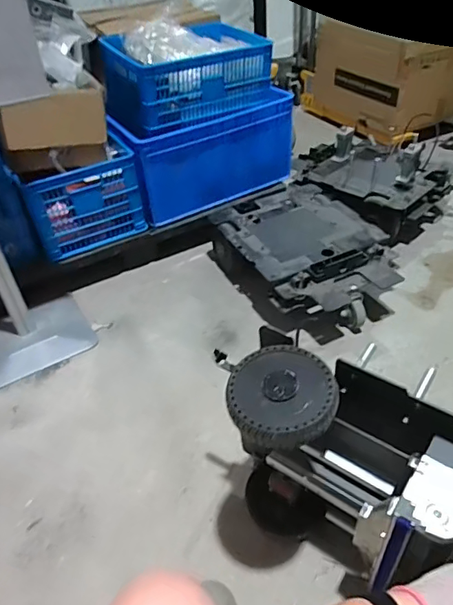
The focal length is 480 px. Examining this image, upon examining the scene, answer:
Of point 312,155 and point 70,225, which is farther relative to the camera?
point 312,155

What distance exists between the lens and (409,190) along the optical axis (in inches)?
63.49

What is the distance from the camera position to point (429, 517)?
587mm

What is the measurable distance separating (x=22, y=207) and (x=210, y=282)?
62.4 cm

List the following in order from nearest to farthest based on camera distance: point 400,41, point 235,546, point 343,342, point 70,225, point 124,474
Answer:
point 235,546 < point 124,474 < point 343,342 < point 70,225 < point 400,41

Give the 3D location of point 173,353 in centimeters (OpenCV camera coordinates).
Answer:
(-15.1, 14.5, 136.6)

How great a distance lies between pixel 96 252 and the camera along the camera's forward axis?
5.169 feet

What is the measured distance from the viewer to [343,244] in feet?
4.612

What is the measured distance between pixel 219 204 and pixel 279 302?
20.11 inches

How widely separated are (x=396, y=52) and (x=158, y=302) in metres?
1.413

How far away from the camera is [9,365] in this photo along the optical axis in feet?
4.372

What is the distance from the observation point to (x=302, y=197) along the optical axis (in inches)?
64.76

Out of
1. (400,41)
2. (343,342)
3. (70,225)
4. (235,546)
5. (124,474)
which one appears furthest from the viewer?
(400,41)

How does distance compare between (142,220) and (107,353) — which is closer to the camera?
(107,353)

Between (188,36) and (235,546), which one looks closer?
(235,546)

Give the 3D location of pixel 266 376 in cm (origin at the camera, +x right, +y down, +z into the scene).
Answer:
(6.0, 11.3, 72.5)

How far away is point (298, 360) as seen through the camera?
29.16 inches

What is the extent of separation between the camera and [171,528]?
96.5 centimetres

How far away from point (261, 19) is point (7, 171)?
125.8 centimetres

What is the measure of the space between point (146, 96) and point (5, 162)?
0.448 metres

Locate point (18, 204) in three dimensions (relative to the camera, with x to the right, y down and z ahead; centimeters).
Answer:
(-62.9, -29.7, 144.2)

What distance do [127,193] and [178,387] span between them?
0.647m

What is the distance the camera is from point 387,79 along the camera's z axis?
80.39 inches
